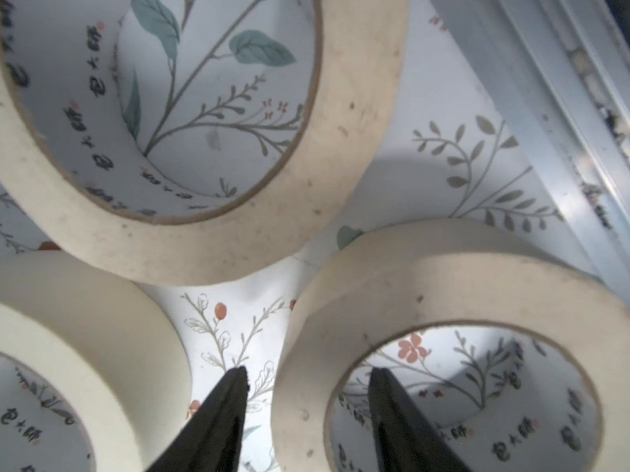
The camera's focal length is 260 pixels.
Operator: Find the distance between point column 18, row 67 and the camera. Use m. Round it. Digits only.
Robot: 0.07
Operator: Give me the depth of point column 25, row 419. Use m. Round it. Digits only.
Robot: 0.14
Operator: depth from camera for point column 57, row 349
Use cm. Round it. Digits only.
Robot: 9
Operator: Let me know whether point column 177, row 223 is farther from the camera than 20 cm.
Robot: Nope.
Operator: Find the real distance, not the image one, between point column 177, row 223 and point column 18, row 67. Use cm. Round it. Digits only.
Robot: 6
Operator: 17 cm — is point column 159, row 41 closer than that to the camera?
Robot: Yep.
